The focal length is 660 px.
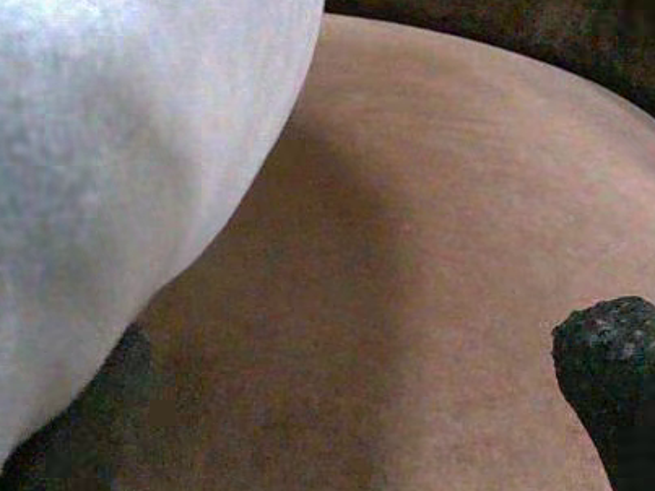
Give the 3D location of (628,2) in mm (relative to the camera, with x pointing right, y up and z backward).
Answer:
(214, 172, -489)

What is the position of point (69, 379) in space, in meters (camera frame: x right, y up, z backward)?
(-0.028, -0.015, -0.070)

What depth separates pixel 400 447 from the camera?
24.8 cm

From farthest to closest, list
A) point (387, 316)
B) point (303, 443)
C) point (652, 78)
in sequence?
point (652, 78), point (387, 316), point (303, 443)

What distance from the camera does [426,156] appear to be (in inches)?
14.92

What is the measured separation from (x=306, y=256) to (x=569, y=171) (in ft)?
0.593

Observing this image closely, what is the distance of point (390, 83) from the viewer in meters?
0.441

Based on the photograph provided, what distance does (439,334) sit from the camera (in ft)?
0.938

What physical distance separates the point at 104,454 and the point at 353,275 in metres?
0.225

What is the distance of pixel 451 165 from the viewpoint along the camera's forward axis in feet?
1.231

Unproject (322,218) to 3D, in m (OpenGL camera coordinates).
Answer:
(-0.003, 0.012, -0.326)

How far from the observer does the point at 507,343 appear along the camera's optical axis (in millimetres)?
288

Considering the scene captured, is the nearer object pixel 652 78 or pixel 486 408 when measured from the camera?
pixel 486 408

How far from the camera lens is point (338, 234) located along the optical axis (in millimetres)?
320

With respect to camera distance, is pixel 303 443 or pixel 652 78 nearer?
pixel 303 443

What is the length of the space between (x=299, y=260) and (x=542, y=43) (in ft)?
1.097

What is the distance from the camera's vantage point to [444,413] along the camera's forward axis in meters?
0.260

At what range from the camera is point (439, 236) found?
12.98 inches

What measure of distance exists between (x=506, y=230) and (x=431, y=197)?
0.137ft

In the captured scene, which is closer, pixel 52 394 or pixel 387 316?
pixel 52 394

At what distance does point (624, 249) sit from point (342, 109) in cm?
17.8

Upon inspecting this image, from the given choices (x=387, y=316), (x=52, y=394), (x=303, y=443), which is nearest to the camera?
(x=52, y=394)

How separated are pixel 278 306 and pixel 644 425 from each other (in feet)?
0.699
